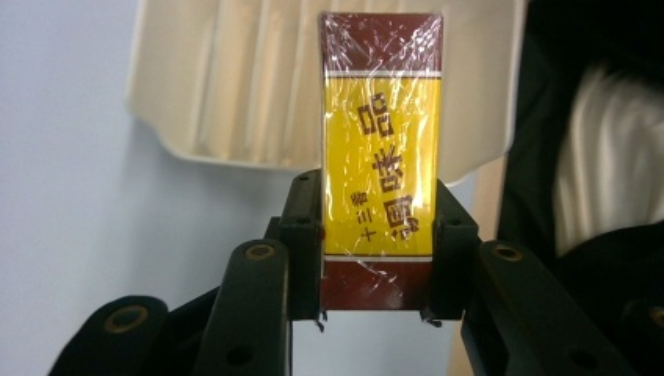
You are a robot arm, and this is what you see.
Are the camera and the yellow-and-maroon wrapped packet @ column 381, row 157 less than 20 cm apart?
Yes

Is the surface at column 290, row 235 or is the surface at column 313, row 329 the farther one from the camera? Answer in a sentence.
My answer is the surface at column 313, row 329.

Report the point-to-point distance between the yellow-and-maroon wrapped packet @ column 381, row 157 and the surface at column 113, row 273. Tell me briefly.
Somewhere around 28.1 cm.

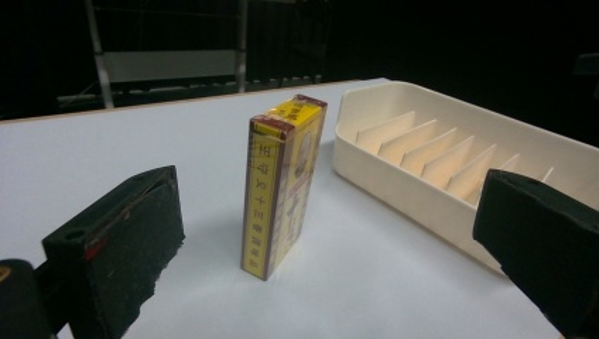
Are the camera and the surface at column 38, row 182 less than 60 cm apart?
Yes

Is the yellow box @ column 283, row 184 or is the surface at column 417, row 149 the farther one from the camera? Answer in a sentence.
My answer is the surface at column 417, row 149.

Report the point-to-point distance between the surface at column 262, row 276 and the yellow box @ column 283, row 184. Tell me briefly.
Somewhere around 7.9 cm.

